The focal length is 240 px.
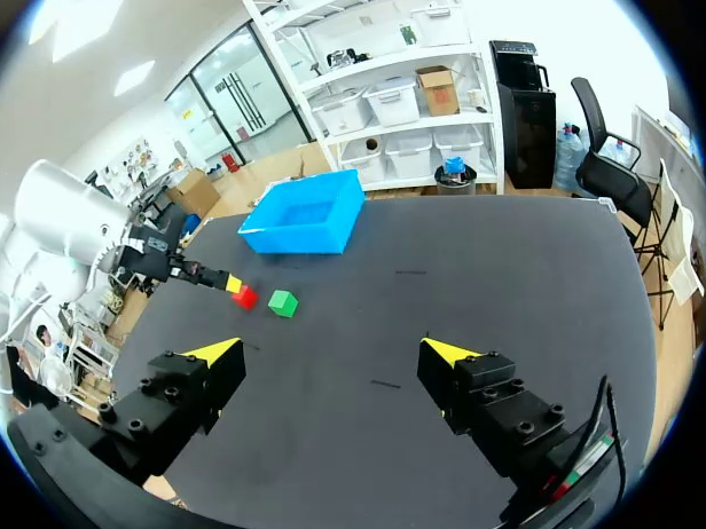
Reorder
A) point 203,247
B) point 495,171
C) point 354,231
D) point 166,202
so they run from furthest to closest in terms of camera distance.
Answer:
1. point 166,202
2. point 495,171
3. point 203,247
4. point 354,231

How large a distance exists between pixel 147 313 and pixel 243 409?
54.6cm

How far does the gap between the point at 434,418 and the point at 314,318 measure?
0.710 ft

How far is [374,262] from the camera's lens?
1.244 ft

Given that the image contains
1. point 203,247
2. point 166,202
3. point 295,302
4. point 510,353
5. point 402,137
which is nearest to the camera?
point 510,353

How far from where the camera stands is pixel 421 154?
134.0 centimetres

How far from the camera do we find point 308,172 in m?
2.554

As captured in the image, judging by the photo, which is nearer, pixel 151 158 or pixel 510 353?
pixel 510 353

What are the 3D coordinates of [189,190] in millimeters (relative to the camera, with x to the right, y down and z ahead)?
(-2284, -1032, 2731)

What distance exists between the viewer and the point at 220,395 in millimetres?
77

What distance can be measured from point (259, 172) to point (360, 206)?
11.086 feet

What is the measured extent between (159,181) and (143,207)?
51.0 cm

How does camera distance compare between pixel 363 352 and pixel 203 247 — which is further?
pixel 203 247

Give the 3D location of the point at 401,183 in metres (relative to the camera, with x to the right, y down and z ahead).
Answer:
(0.331, -0.540, 1.547)

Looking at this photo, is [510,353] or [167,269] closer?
[510,353]

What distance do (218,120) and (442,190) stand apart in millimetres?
4151

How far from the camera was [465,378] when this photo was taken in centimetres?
6.8

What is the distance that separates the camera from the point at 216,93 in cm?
286.4

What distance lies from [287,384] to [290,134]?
3975 mm

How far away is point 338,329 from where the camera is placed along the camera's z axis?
0.321 metres

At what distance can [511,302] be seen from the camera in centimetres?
25.3

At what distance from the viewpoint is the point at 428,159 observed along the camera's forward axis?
4.463 ft

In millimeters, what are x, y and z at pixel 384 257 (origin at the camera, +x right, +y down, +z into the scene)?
(49, -12, 378)
